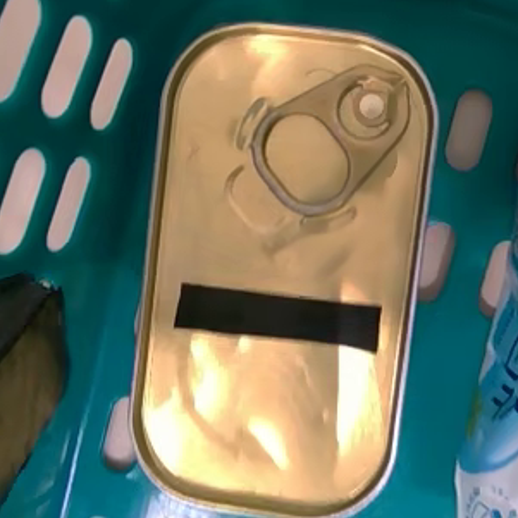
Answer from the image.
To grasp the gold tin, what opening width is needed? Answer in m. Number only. 0.056
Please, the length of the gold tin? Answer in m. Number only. 0.101
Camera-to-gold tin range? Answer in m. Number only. 0.141
